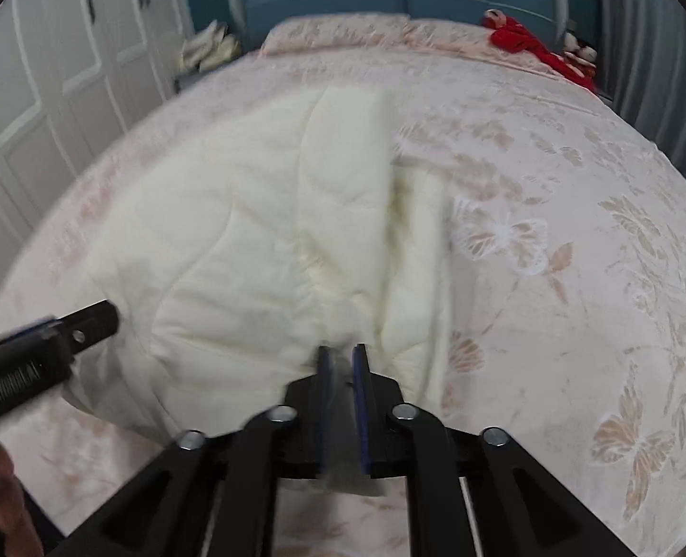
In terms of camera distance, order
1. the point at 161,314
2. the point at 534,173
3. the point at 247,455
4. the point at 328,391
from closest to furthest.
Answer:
the point at 247,455, the point at 328,391, the point at 161,314, the point at 534,173

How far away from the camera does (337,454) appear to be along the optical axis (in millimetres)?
103

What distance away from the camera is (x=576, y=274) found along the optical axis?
22.0cm

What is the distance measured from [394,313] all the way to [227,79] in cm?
106.8

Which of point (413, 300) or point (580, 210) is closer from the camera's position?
point (413, 300)

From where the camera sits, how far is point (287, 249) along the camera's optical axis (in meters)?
0.133

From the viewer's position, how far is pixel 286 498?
13.8cm

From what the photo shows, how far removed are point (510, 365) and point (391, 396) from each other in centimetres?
14.2

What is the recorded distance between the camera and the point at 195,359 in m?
0.113

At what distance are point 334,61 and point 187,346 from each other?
3.338ft

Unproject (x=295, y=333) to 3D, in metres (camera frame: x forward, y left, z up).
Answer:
(0.121, 0.020, -0.023)

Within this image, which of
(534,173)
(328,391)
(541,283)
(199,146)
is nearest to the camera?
(328,391)

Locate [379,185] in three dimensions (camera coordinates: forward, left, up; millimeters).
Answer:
(142, -18, 47)

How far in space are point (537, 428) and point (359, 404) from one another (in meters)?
0.155

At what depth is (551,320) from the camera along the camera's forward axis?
7.72 inches

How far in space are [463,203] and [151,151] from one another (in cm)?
57.4

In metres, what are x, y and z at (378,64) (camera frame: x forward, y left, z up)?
(0.729, -0.110, 0.657)

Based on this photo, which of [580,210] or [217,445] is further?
[580,210]

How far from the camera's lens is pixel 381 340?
0.444ft

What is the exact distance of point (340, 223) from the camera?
137mm

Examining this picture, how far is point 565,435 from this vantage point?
0.139 m

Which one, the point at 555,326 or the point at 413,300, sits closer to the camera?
the point at 413,300

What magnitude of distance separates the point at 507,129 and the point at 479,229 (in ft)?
1.006
